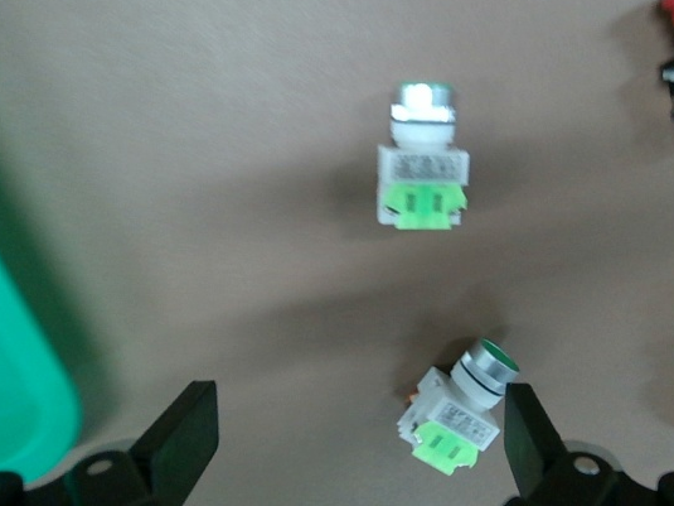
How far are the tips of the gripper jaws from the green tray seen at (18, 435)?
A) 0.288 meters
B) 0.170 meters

B

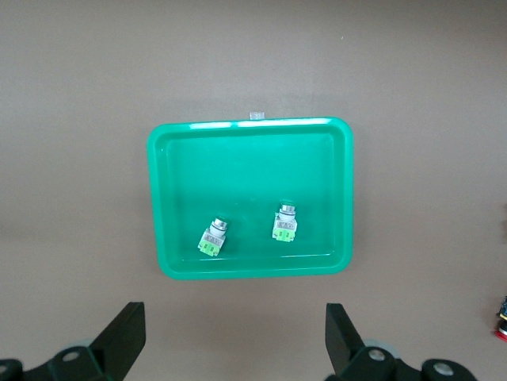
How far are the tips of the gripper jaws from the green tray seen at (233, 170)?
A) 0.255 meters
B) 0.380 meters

B

